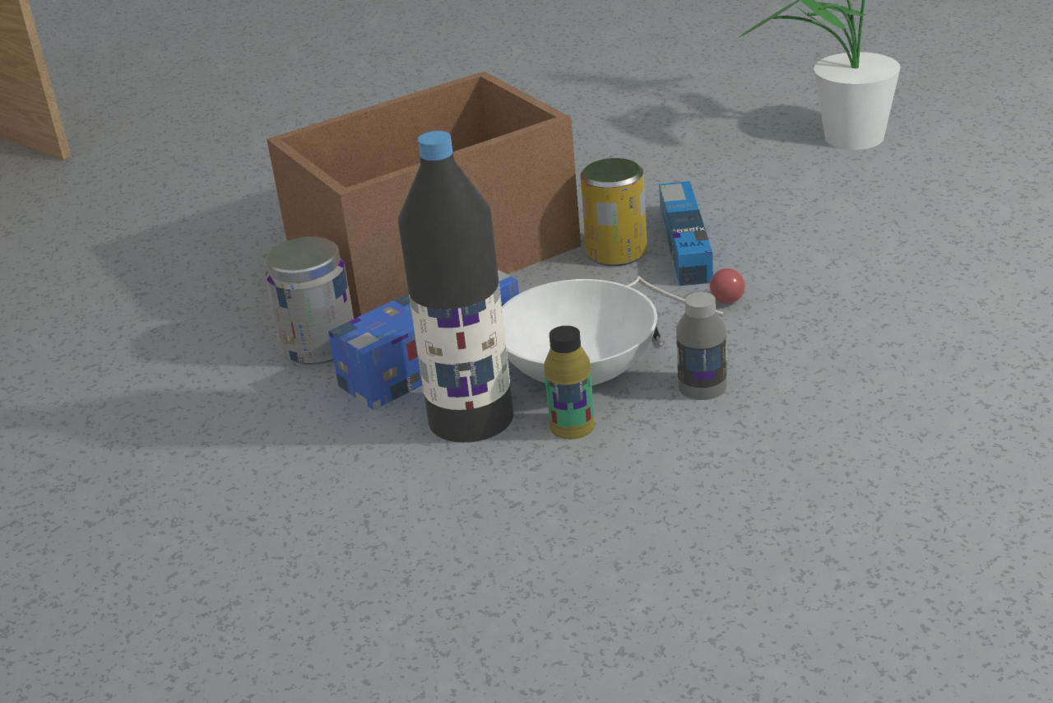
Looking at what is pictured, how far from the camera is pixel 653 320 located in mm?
1517

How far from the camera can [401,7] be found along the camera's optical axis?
2603mm

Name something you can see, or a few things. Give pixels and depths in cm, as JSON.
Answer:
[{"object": "bottle", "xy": [701, 349], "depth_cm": 144.9}]

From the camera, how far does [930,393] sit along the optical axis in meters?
1.456

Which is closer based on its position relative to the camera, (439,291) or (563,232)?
(439,291)

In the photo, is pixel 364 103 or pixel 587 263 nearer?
pixel 587 263

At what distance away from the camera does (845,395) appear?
146.6 centimetres

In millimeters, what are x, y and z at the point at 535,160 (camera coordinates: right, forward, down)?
(10, 1691, -221)

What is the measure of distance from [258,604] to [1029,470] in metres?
0.710

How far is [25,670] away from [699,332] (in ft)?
2.281

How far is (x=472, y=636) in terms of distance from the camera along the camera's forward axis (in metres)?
1.218

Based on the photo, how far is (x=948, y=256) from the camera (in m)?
1.684

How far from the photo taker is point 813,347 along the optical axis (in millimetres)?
1546

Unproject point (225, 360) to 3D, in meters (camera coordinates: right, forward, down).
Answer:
(-0.336, 1.628, 0.011)

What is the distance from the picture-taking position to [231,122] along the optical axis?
2.218m

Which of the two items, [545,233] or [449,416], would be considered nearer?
[449,416]

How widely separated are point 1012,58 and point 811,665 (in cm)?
131.3

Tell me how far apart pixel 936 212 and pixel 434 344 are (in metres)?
0.718
